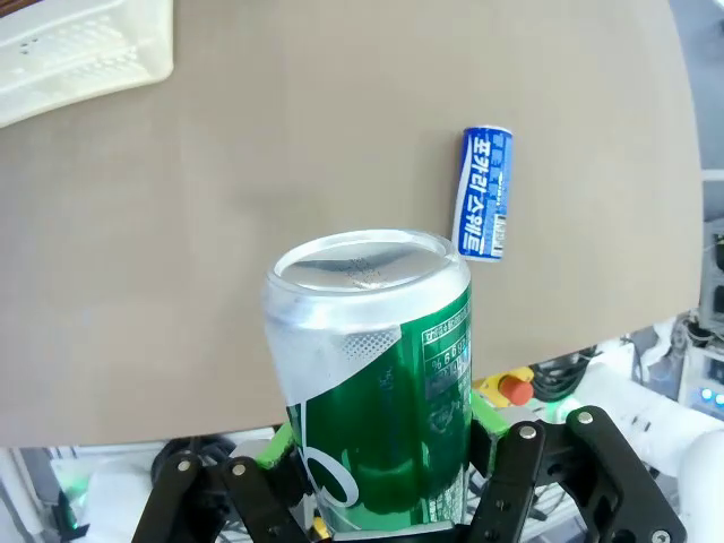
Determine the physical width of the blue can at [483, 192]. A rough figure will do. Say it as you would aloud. Five centimetres
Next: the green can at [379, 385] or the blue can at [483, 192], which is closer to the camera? The green can
